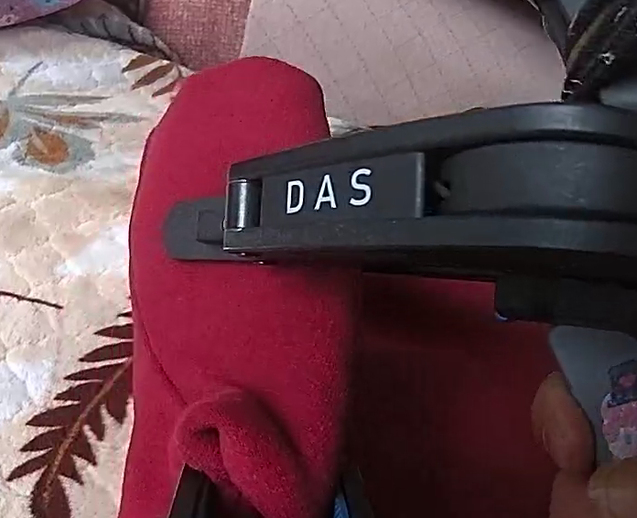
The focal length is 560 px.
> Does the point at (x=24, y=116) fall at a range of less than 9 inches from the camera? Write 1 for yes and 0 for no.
0
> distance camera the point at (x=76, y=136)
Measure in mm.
roughly 362 millimeters
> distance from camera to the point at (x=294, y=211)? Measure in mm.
roughly 91 millimeters
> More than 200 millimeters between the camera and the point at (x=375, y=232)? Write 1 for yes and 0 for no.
0
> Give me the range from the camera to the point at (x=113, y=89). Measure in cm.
roughly 43.1 centimeters
